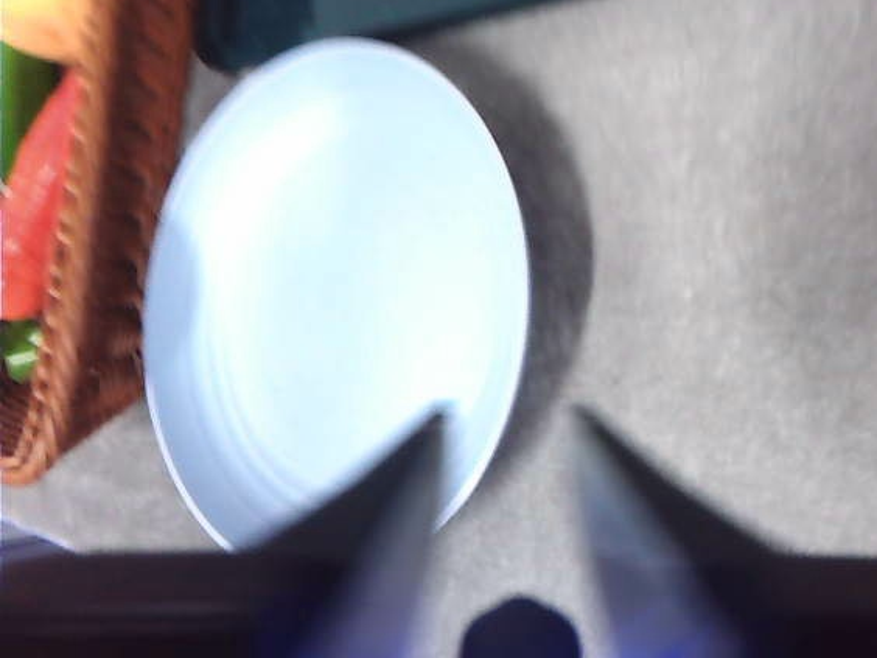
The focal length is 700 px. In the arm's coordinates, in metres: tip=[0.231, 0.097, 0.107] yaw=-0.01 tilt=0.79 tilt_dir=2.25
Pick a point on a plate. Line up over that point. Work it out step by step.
Plate: at (336, 296)
Going straight down, the gripper lands at: (693, 444)
Gap right in the image: about -0.143 m
Gap up in the image: about 0.056 m
Image right, in the arm's axes = (cos(yaw), sin(yaw)) = (cos(-0.01), sin(-0.01)) = (1.000, -0.010)
Image up, in the arm's axes = (-sin(yaw), cos(yaw)) = (0.010, 1.000)
Move = gap right * image right + gap up * image up = -0.143 * (1.000, -0.010) + 0.056 * (0.010, 1.000) = (-0.142, 0.057) m
Target = tip + move = (0.231, 0.097) + (-0.142, 0.057) = (0.089, 0.154) m
Distance to move = sqrt((-0.142)^2 + 0.057^2) = 0.153 m
Lined up before moving (within 0.02 m)? 0.153 >= 0.02, so no
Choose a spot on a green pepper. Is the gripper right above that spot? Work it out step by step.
Green pepper: at (19, 335)
Going straight down, the gripper lands at: (693, 444)
Gap right in the image: about -0.330 m
Gap up in the image: about 0.048 m
Image right, in the arm's axes = (cos(yaw), sin(yaw)) = (cos(-0.01), sin(-0.01)) = (1.000, -0.010)
Image up, in the arm's axes = (-sin(yaw), cos(yaw)) = (0.010, 1.000)
Move = gap right * image right + gap up * image up = -0.330 * (1.000, -0.010) + 0.048 * (0.010, 1.000) = (-0.330, 0.051) m
Target = tip + move = (0.231, 0.097) + (-0.330, 0.051) = (-0.099, 0.148) m
Distance to move = sqrt((-0.330)^2 + 0.051^2) = 0.334 m
Lined up (within 0.02 m)? 0.334 >= 0.02, so no
